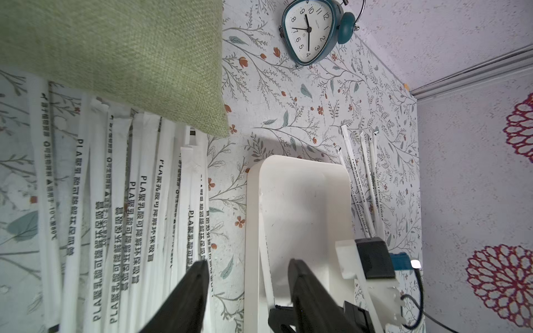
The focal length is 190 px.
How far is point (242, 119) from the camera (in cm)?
25.2
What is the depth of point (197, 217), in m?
0.201
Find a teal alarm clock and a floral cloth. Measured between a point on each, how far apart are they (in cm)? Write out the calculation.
Teal alarm clock: at (317, 25), depth ≈ 27.4 cm
Floral cloth: at (289, 108), depth ≈ 30.0 cm
Offset across the image ≈ 11.3 cm
Depth offset = 30.0 − 27.4 = 2.6 cm
Total distance = √(offset across the image² + depth offset²) = √(11.3² + 2.6²) = 11.6 cm
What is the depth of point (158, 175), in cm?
18.4
